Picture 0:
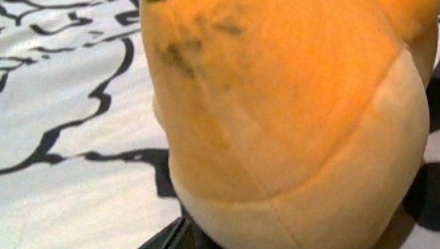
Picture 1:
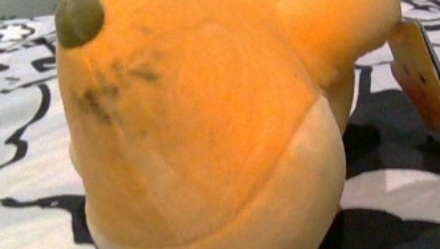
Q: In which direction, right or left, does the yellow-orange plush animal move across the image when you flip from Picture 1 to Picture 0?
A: right
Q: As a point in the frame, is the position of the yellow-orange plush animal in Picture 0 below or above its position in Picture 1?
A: above
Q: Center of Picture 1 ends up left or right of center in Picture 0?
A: right
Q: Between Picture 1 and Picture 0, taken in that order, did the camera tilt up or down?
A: down
